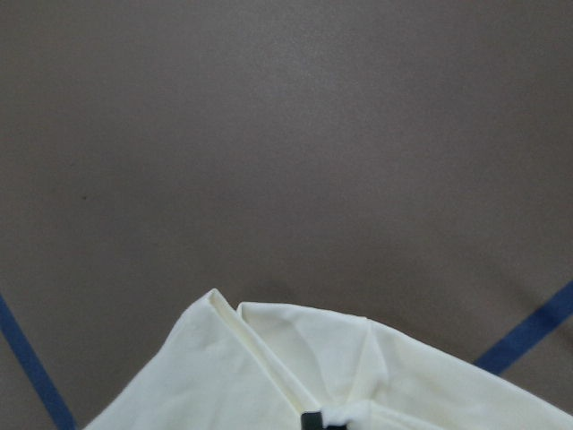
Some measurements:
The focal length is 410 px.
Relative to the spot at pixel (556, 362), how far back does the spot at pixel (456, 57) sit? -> 33 millimeters.
